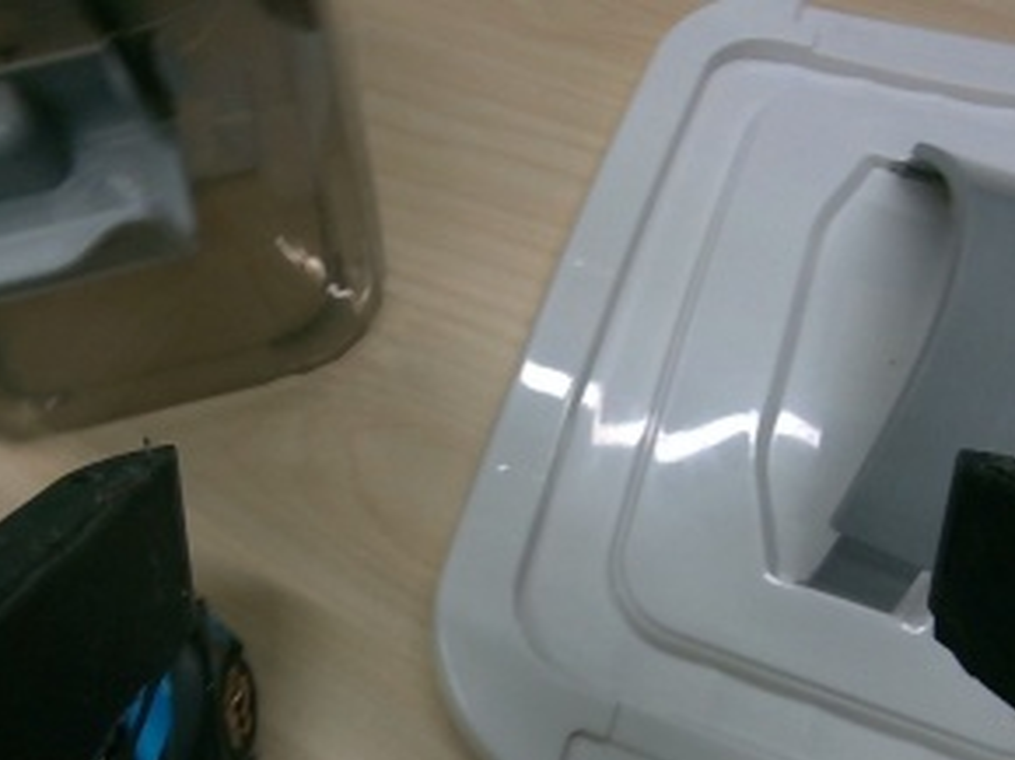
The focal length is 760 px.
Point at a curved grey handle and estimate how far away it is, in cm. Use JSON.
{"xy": [992, 348], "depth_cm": 14.6}
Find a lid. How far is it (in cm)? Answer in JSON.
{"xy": [715, 691], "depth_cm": 16.6}
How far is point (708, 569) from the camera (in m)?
0.176
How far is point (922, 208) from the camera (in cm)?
20.7
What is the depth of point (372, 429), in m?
0.199
